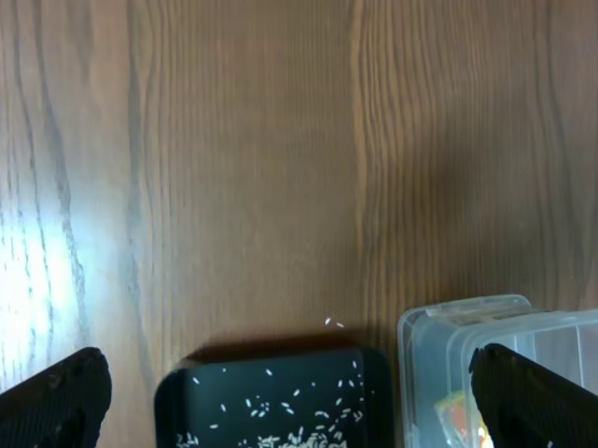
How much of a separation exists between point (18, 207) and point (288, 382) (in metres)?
0.26

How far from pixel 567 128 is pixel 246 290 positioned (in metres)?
0.37

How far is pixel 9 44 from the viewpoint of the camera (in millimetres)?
307

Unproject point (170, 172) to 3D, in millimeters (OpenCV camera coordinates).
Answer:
(-108, -43, 335)

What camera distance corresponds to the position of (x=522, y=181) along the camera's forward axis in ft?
1.36

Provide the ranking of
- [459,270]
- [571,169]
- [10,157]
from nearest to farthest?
1. [10,157]
2. [459,270]
3. [571,169]

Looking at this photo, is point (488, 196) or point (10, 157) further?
point (488, 196)

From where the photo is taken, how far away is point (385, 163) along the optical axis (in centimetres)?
38.0

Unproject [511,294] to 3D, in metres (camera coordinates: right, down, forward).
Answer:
(0.211, 0.070, 0.406)

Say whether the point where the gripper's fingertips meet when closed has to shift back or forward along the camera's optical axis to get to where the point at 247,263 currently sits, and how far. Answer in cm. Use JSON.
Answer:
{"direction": "forward", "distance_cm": 25.5}

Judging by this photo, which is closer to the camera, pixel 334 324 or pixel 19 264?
pixel 19 264

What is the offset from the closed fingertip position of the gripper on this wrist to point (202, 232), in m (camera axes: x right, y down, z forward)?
(-0.078, -0.027, 0.246)

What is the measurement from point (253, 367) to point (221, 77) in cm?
25.0

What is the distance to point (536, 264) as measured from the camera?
0.42 metres

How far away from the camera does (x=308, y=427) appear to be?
0.36m

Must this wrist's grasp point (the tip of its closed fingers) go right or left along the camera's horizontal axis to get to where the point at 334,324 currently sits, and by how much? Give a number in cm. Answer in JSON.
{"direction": "right", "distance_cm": 3.6}

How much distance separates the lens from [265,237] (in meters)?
0.35

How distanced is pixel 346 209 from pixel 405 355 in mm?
147

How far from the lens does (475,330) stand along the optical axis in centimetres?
31.5

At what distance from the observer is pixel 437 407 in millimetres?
370

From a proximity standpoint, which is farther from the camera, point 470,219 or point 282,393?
point 470,219

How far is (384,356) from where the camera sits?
0.37 metres

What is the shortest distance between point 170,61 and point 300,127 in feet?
0.40

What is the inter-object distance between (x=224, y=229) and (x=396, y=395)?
0.728 feet

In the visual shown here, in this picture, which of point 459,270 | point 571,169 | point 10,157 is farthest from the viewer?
point 571,169

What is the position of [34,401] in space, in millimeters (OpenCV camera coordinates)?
(-45, 30, 67)

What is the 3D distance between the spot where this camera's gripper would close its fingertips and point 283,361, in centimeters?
26.8
